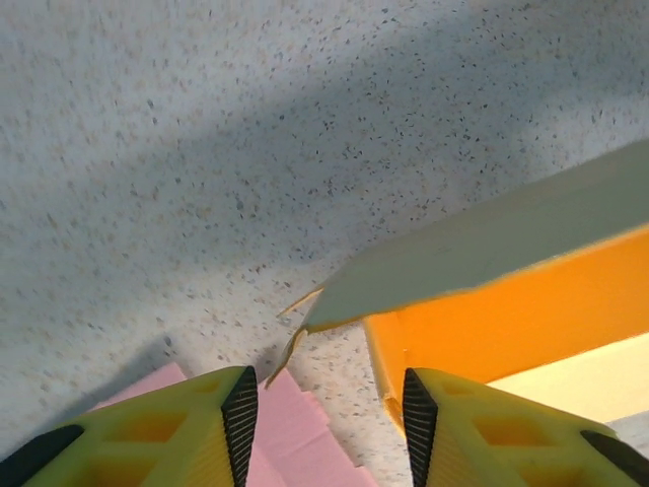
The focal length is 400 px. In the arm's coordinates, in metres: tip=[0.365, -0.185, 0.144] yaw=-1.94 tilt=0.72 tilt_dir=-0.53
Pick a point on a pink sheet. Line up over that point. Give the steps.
Pink sheet: pixel (296, 450)
Where the gripper would land: (297, 358)
Offset right in the picture ≈ 0.000 m
Offset up in the picture ≈ -0.045 m
Picture right, in the arm's axes = (cos(yaw), sin(yaw)) = (cos(-1.94), sin(-1.94)) = (-0.361, -0.933)
Picture up, in the arm's axes = (-sin(yaw), cos(yaw)) = (0.933, -0.361)
Move = offset right · picture right + offset up · picture up = 0.000 · (-0.361, -0.933) + (-0.045) · (0.933, -0.361) = (-0.042, 0.016) m
Goal = tip + move = (0.365, -0.185) + (-0.042, 0.016) = (0.323, -0.169) m
Length of the move = √((-0.042)² + 0.016²) = 0.045 m
Lined up to begin with (within 0.02 m)? 0.045 ≥ 0.02, so no
